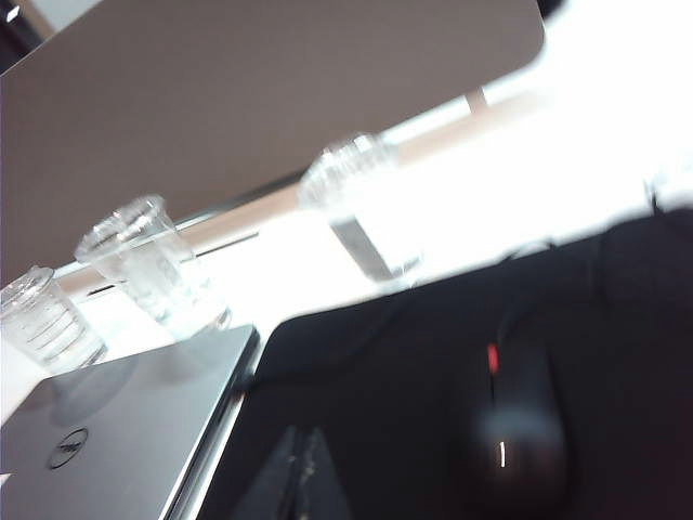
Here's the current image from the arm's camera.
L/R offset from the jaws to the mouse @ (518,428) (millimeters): 87 to the right
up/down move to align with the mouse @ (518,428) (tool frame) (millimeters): 115 down
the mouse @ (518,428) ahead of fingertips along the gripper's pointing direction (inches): 4.0
